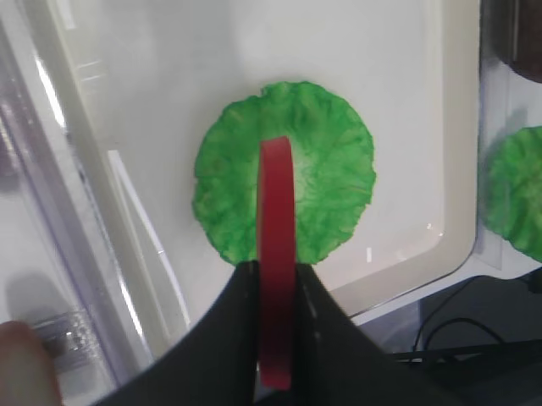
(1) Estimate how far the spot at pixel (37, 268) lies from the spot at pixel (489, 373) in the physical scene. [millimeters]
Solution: 519 millimeters
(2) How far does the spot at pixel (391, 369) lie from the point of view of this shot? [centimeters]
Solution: 6.8 centimeters
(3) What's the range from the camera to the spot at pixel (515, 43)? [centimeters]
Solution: 27.7 centimeters
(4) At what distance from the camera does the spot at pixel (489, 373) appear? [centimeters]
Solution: 51.3 centimeters
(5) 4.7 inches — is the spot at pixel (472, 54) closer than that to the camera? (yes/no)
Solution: no
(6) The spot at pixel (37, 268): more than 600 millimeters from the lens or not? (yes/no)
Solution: no
